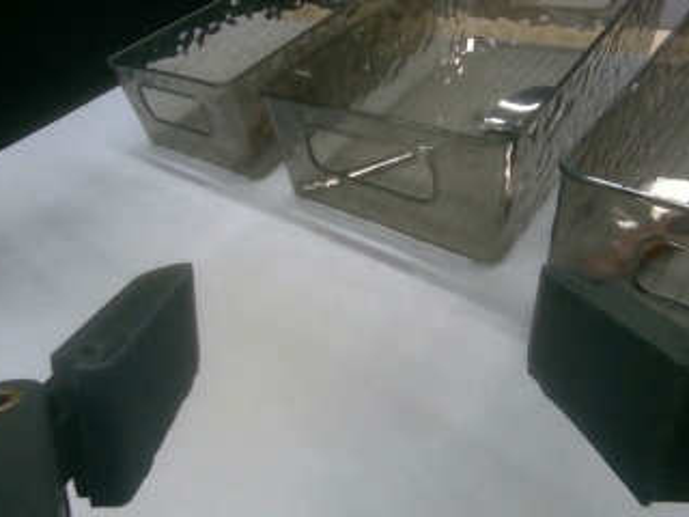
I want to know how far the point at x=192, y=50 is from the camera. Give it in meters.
The camera is 0.420 m from the point at x=192, y=50.
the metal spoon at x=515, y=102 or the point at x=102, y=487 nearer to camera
The point at x=102, y=487.
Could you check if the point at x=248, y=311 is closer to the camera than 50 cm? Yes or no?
Yes
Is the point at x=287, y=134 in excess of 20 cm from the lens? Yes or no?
Yes
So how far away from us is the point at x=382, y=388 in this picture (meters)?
About 0.212 m.
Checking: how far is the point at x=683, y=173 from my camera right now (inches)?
About 10.7 in.
